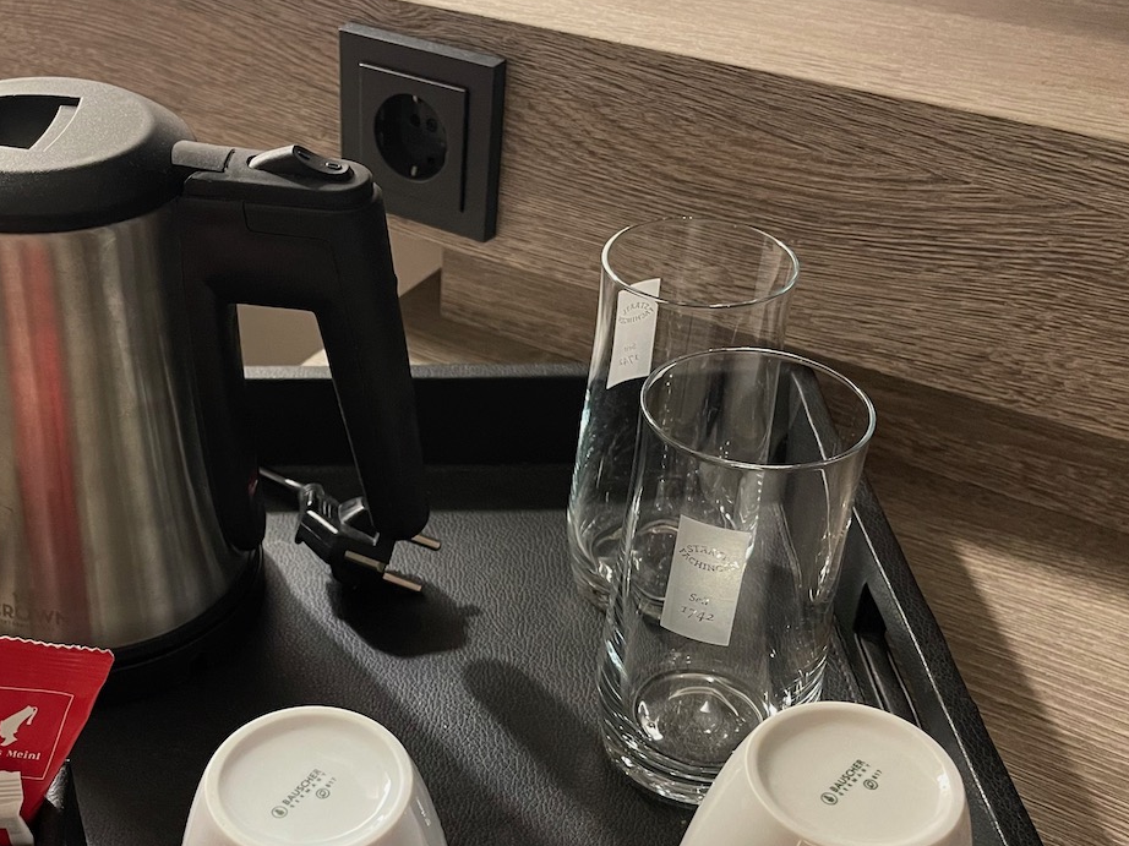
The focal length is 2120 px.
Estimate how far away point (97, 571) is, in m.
0.68
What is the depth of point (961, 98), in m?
0.71
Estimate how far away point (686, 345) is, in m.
0.72
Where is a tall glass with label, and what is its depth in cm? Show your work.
Position in the image: (727, 557)
Edges: (665, 796), (779, 351)
Apparent size = sqrt((779 - 665)^2 + (796 - 351)^2) = 459 px
Physical size ≈ 14.3 cm
Distance from the camera = focal length * physical size / apparent size = 2120 * 14.3 / 459 = 66.0 cm
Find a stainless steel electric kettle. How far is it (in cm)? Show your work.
Position in the image: (114, 354)
Edges: (43, 78), (180, 645)
Apparent size = sqrt((180 - 43)^2 + (645 - 78)^2) = 583 px
Physical size ≈ 18.0 cm
Distance from the camera = focal length * physical size / apparent size = 2120 * 18.0 / 583 = 65.5 cm
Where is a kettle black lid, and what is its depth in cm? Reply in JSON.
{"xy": [36, 156], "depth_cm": 62.1}
